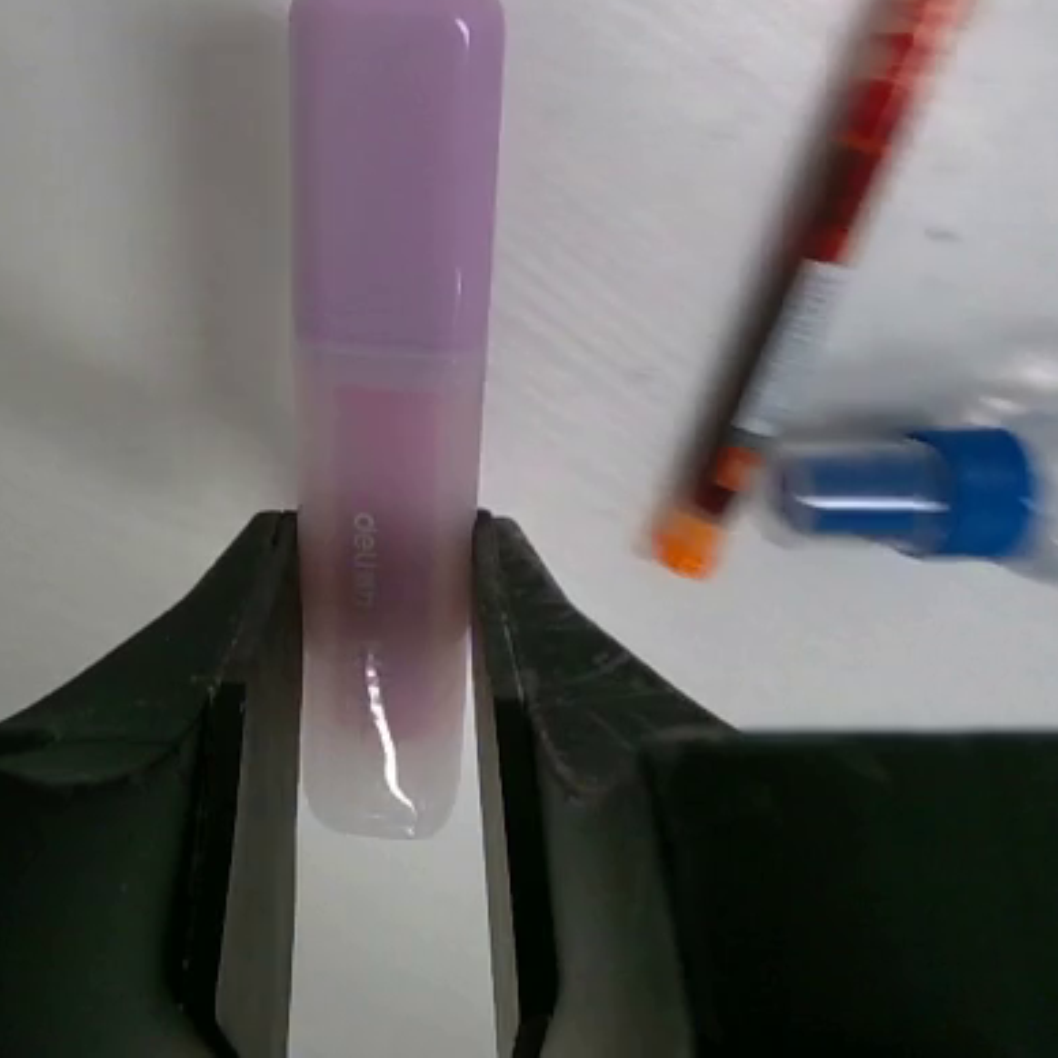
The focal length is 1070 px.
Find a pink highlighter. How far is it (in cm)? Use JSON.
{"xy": [394, 50], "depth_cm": 11.1}
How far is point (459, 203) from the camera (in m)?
0.119
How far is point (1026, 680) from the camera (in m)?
0.218
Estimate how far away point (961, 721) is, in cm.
21.9
